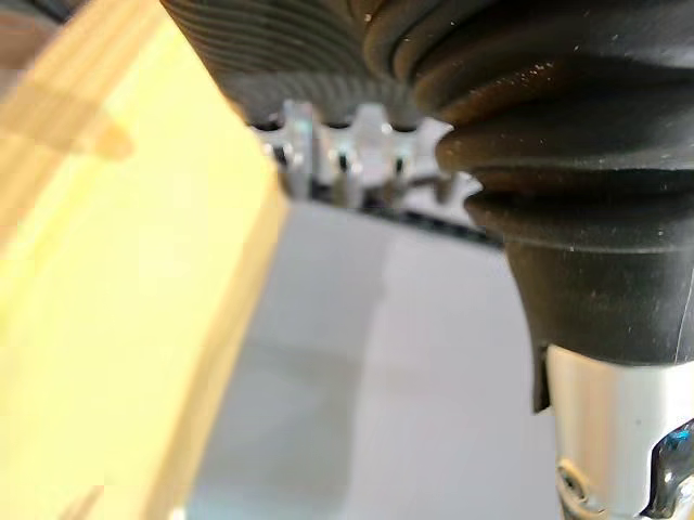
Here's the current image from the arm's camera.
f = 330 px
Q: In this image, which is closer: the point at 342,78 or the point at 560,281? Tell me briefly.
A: The point at 560,281, by the look of it.
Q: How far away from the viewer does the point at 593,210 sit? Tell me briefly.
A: Approximately 4.8 centimetres.
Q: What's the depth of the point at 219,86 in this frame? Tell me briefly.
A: Depth: 9.3 centimetres.
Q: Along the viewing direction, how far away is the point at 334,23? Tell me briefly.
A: Approximately 7.0 centimetres.
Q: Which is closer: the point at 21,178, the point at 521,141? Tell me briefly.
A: Closer: the point at 521,141
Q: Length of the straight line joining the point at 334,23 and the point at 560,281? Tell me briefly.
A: That's roughly 6.9 centimetres.
